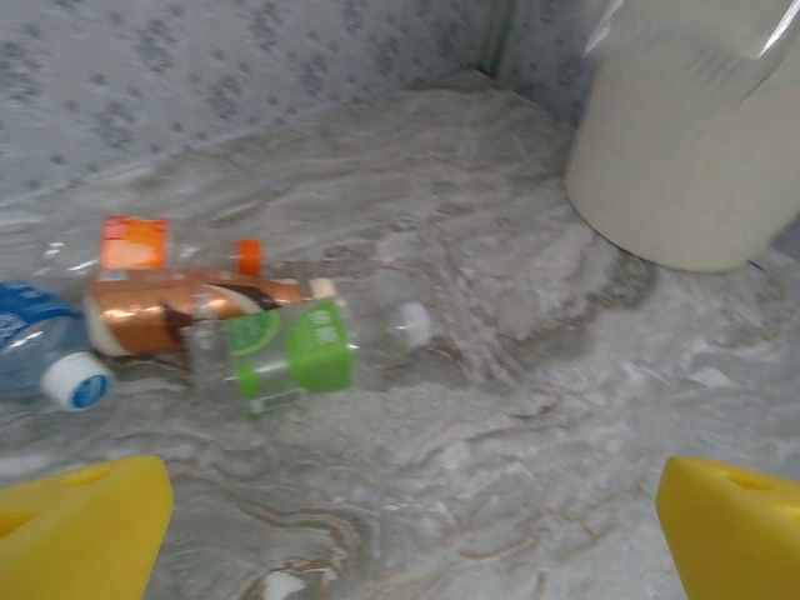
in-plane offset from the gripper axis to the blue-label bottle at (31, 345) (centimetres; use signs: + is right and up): -22.8, -7.8
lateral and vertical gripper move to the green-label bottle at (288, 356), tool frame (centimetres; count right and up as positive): -7.6, -9.0
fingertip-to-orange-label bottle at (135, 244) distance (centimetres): 33.8
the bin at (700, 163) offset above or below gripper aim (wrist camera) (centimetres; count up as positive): 0.2
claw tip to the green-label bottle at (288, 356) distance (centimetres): 22.2
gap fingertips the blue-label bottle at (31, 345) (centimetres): 30.1
